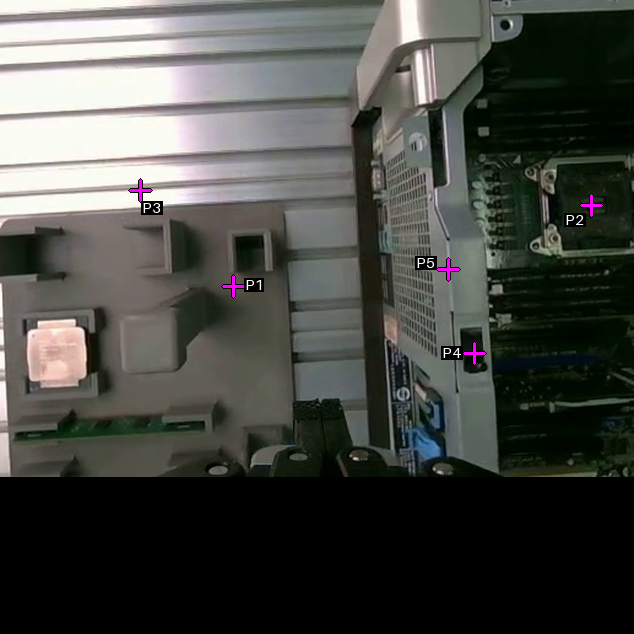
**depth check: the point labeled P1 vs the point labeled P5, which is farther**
The point labeled P1.

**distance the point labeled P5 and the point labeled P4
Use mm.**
38 millimeters.

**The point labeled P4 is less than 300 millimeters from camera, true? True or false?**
True.

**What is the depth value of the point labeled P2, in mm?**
376 millimeters.

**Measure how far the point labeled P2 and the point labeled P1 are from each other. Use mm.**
279 millimeters.

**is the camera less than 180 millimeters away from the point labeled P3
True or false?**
False.

